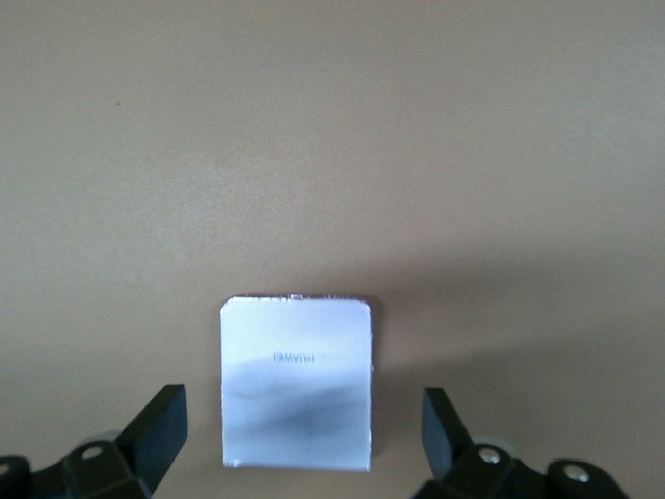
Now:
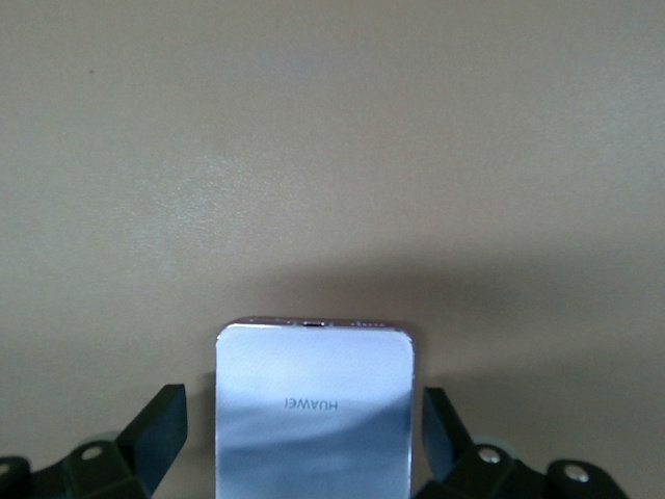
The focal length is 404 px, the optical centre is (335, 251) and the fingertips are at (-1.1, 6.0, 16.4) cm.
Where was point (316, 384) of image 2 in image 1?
[297, 343]
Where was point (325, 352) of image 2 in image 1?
[304, 318]
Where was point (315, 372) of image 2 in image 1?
[296, 334]
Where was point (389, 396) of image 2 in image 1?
[353, 351]
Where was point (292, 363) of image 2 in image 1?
[279, 327]
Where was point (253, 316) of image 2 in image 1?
[248, 292]
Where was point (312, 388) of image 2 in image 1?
[294, 346]
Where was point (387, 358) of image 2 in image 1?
[350, 321]
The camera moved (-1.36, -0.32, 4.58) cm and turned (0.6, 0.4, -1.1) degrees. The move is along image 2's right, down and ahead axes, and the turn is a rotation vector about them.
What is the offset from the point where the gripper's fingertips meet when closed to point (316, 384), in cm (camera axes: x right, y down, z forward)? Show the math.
Same point in image 1: (297, 343)
Lens distortion: small
Without the rotation = (297, 343) rotated by (-0.6, -0.4, 1.1) degrees = (292, 347)
Parallax in y = 347 − 384 = -37 px
Pixels from centre = 347 − 251 = 96 px
Depth = (focal length × move down − pixels from centre × move ahead) / parallax = (404 × (-0.32) − 96 × 4.58) / (-37) = (-129.28 − 439.68) / (-37) = -568.96 / (-37) = 15.4 cm
Right of the camera = (x − centre x) × depth / focal length = (316 − 335) × 15.4 / 404 = -0.7 cm
Down from the camera = (y − centre y) × depth / focal length = (384 − 251) × 15.4 / 404 = 5.1 cm
From the fingertips = (right, down, depth) − fingertips = (-0.7, 5.1, 15.4) − (-1.1, 6.0, 16.4) = (0.4, -0.9, -1.0) cm
Between the fingers? yes
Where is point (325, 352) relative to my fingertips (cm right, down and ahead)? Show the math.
Same point in image 1: (304, 318)
Lens distortion: small
Without the rotation = (304, 318) rotated by (-0.6, -0.4, 1.1) degrees = (300, 322)
Parallax in y = 322 − 352 = -30 px
Pixels from centre = 322 − 251 = 71 px
Depth = (focal length × move down − pixels from centre × move ahead) / parallax = (404 × (-0.32) − 71 × 4.58) / (-30) = (-129.28 − 325.18) / (-30) = -454.46 / (-30) = 15.1 cm
Right of the camera = (x − centre x) × depth / focal length = (325 − 335) × 15.1 / 404 = -0.4 cm
Down from the camera = (y − centre y) × depth / focal length = (352 − 251) × 15.1 / 404 = 3.8 cm
From the fingertips = (right, down, depth) − fingertips = (-0.4, 3.8, 15.1) − (-1.1, 6.0, 16.4) = (0.7, -2.2, -1.3) cm
Between the fingers? no
